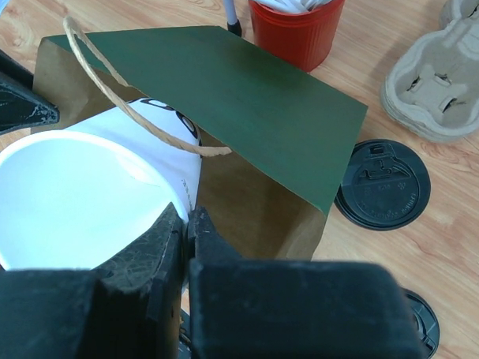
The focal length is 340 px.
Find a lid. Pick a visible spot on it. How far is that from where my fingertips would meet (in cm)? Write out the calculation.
Where the fingertips would meet: at (187, 208), depth ≈ 14.9 cm
Lid: at (382, 199), depth ≈ 31.7 cm
Forward = object depth - fingertip depth = 31.7 - 14.9 = 16.8 cm
Right of the fingertips ≈ 17.7 cm
Down from the fingertips ≈ 1.2 cm
Straight-line distance = √(forward² + right² + down²) = √(16.8² + 17.7² + 1.2²) = 24.4 cm
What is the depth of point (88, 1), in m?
0.556
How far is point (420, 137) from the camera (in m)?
0.424
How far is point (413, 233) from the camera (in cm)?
41.4
